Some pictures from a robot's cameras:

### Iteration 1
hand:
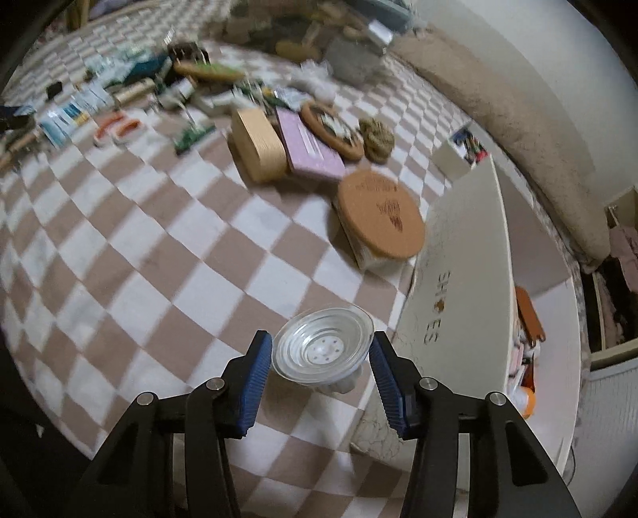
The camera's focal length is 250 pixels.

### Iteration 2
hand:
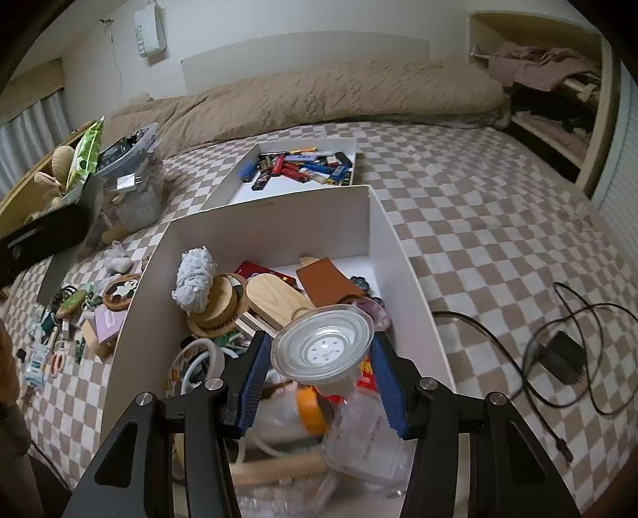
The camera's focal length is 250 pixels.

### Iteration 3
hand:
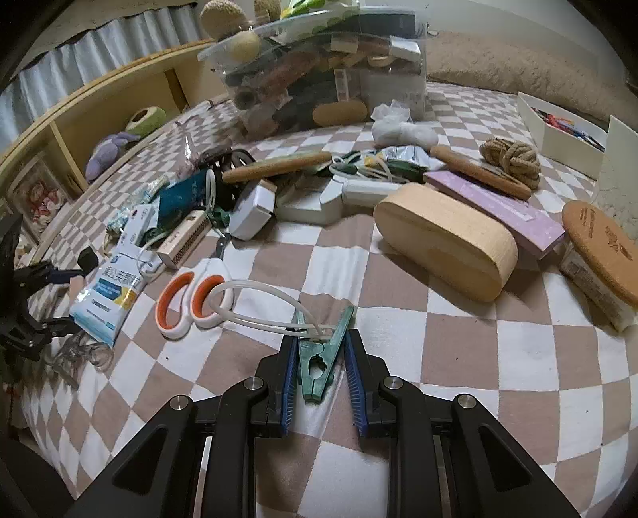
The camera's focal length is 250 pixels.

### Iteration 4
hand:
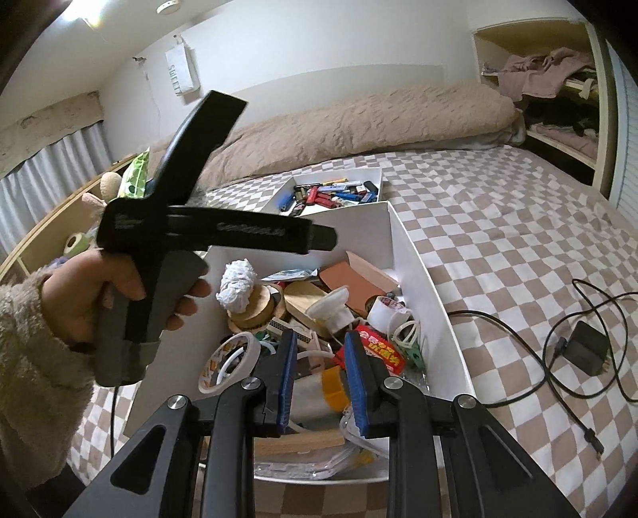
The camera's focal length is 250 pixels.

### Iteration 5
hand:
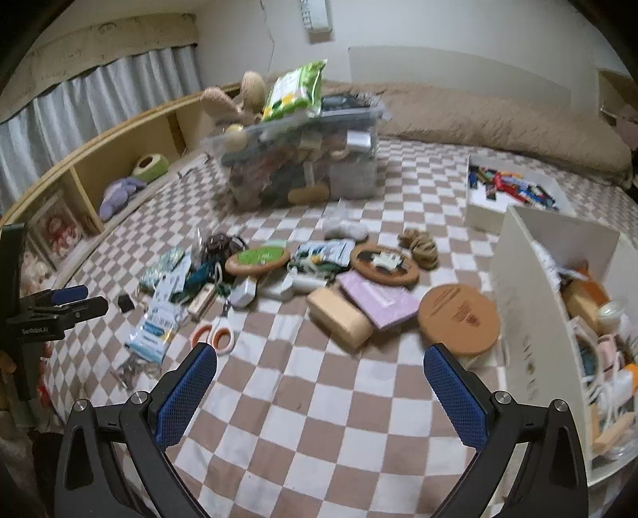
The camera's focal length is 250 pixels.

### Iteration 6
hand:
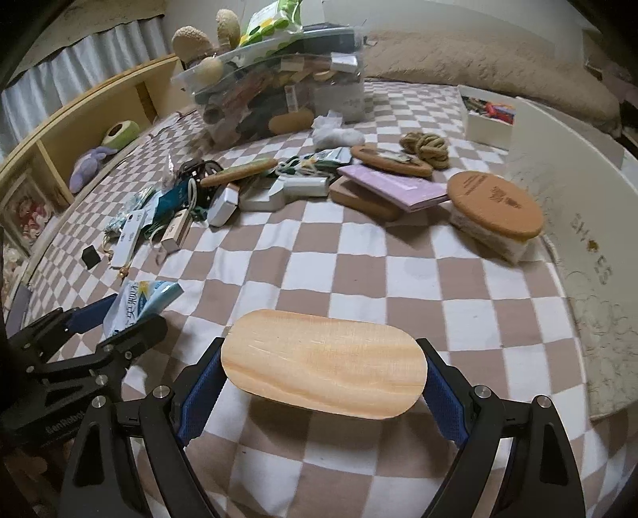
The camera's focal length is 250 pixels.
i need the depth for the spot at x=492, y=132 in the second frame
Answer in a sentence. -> By my estimate, the spot at x=492, y=132 in the second frame is 65.9 centimeters from the camera.
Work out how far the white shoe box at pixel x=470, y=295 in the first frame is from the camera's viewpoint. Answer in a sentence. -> The white shoe box at pixel x=470, y=295 in the first frame sits 14.6 centimeters from the camera.
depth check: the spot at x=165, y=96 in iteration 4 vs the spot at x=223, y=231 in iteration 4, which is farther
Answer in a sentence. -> In terms of distance to the camera, between the spot at x=165, y=96 in iteration 4 and the spot at x=223, y=231 in iteration 4 the larger belongs to the spot at x=165, y=96 in iteration 4.
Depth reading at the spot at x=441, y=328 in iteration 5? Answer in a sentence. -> The z-distance from the camera to the spot at x=441, y=328 in iteration 5 is 22.0 centimeters.
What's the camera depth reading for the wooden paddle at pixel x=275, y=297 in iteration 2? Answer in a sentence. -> By my estimate, the wooden paddle at pixel x=275, y=297 in iteration 2 is 26.6 centimeters from the camera.
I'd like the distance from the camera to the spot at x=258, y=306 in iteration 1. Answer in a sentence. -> In camera coordinates, the spot at x=258, y=306 in iteration 1 has a depth of 17.1 centimeters.
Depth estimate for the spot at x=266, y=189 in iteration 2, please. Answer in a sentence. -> The spot at x=266, y=189 in iteration 2 is at a depth of 50.5 centimeters.
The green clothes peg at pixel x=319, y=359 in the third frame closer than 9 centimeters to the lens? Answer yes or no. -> No
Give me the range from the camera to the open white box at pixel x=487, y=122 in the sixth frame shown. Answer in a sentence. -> The estimated depth of the open white box at pixel x=487, y=122 in the sixth frame shown from the camera is 27.2 centimeters.
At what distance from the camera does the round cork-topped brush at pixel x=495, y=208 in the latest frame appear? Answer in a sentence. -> The depth of the round cork-topped brush at pixel x=495, y=208 in the latest frame is 15.8 centimeters.
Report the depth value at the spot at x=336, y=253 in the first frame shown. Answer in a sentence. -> The range from the camera to the spot at x=336, y=253 in the first frame shown is 21.3 centimeters.
